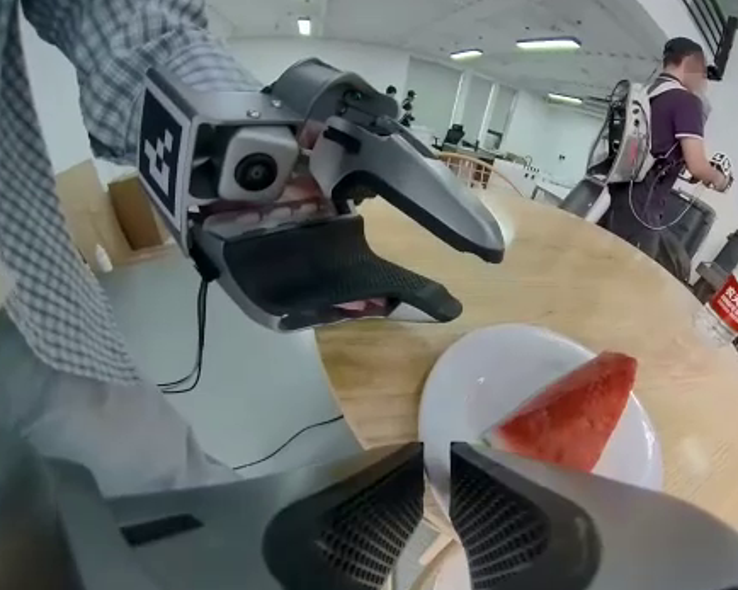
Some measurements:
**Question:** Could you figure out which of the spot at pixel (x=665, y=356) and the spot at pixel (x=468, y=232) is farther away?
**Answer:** The spot at pixel (x=665, y=356)

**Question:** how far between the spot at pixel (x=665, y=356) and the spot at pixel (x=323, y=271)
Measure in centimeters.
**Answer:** Around 29.3 centimeters

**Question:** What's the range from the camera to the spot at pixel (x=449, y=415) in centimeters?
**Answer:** Around 12.0 centimeters

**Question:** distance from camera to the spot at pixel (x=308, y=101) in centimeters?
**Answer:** Around 10.3 centimeters

